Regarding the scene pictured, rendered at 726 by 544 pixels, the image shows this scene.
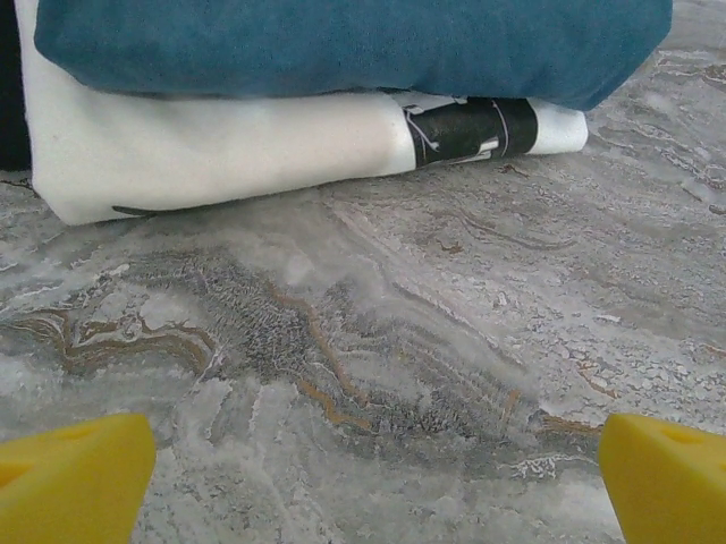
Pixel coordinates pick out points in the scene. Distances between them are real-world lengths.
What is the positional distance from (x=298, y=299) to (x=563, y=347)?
0.101 m

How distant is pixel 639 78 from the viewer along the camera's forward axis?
0.276m

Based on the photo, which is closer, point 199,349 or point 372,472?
point 372,472

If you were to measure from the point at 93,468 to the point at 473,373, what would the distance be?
0.118m

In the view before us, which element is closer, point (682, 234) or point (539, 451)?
point (539, 451)

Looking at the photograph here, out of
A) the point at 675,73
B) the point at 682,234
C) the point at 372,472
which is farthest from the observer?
the point at 675,73

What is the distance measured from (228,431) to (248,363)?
24mm

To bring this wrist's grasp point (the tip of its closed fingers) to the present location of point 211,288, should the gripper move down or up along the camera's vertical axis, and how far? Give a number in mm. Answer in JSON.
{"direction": "up", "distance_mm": 29}

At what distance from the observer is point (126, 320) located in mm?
168

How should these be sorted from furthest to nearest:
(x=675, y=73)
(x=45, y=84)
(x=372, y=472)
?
(x=675, y=73)
(x=45, y=84)
(x=372, y=472)

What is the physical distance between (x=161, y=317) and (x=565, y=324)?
154 mm

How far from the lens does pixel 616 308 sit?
17.4 centimetres

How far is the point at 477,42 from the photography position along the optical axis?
0.522ft

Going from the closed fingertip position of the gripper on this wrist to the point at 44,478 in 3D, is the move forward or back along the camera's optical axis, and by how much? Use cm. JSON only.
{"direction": "back", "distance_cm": 2.8}

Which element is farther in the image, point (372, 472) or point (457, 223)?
point (457, 223)

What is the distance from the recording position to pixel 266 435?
0.143 m

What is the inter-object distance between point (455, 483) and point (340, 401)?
0.145ft

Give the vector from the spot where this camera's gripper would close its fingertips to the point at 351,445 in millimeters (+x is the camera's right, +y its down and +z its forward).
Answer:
(-7, 20, 49)

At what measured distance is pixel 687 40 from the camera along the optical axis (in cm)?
30.7

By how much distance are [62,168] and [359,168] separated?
11.2cm

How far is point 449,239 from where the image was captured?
0.194 meters

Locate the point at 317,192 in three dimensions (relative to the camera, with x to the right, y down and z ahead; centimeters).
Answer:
(-2.4, -3.8, 21.0)

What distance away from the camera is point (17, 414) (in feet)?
0.478

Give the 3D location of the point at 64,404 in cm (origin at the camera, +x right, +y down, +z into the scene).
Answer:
(-10.2, 4.4, 14.8)

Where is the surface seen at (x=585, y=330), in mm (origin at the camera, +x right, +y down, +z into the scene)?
(83, 22, 168)

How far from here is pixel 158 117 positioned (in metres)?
0.165

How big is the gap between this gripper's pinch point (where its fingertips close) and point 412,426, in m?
0.056
